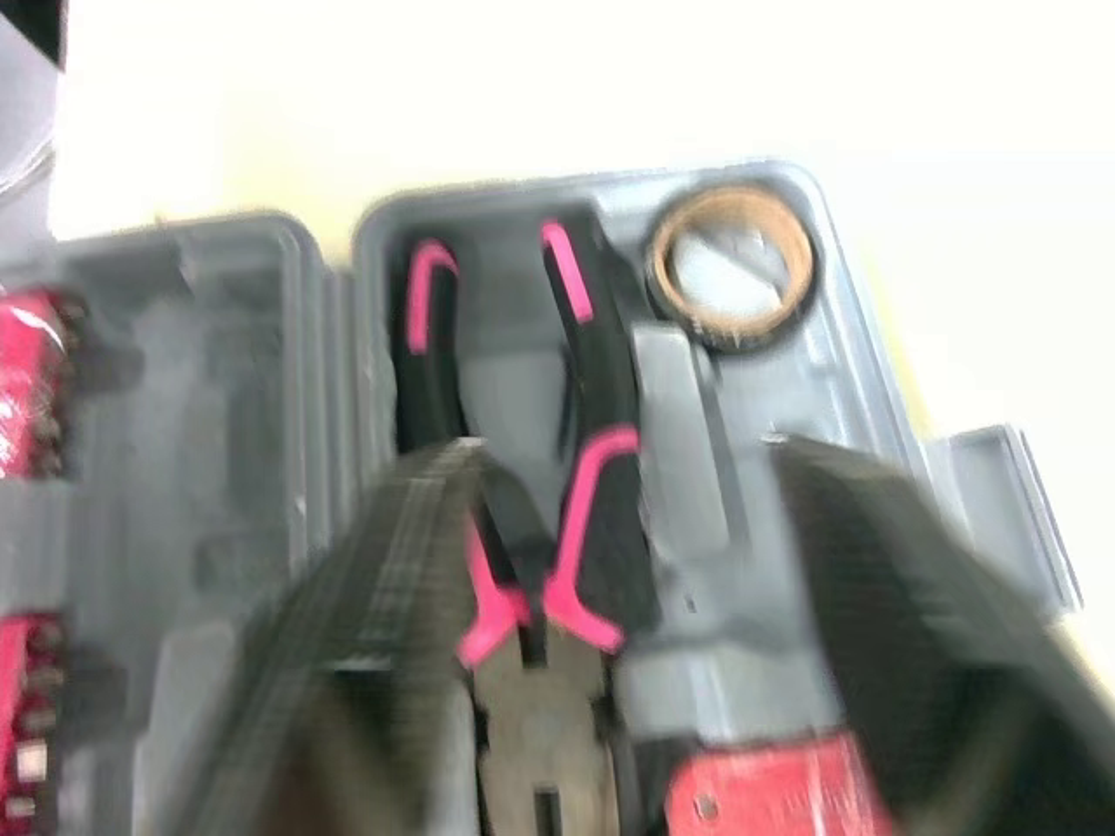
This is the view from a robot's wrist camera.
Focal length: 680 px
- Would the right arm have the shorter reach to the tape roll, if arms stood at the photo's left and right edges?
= yes
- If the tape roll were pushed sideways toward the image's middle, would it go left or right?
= left
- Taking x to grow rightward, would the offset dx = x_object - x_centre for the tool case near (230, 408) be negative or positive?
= negative
